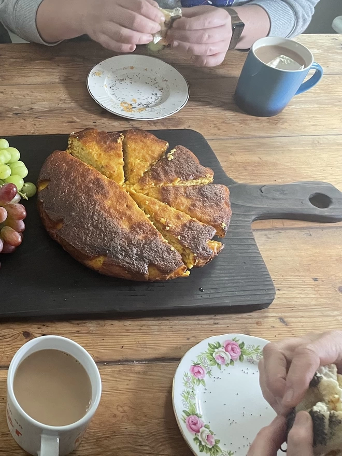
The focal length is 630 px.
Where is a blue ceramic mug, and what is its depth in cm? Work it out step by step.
Location: (272, 81)
Endpoints: (237, 104), (311, 54)
Size in the image = sqrt((311 - 237)**2 + (104 - 54)**2) = 89 px
Physical size ~ 12.5 cm
Distance from the camera = focal length * physical size / size in the image = 630 * 12.5 / 89 = 88.5 cm
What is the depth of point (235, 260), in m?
0.737
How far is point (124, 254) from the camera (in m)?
0.682
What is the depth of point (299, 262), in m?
0.755
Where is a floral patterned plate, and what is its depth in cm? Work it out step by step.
Location: (138, 87)
Endpoints: (87, 80), (188, 94)
Size in the image = sqrt((188 - 87)**2 + (94 - 80)**2) = 102 px
Physical size ~ 14.7 cm
Distance from the camera = focal length * physical size / size in the image = 630 * 14.7 / 102 = 90.8 cm
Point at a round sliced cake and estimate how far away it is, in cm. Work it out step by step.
Location: (132, 204)
Endpoints: (39, 176), (224, 234)
Size in the image = sqrt((224 - 39)**2 + (234 - 176)**2) = 194 px
Physical size ~ 22.3 cm
Distance from the camera = focal length * physical size / size in the image = 630 * 22.3 / 194 = 72.4 cm
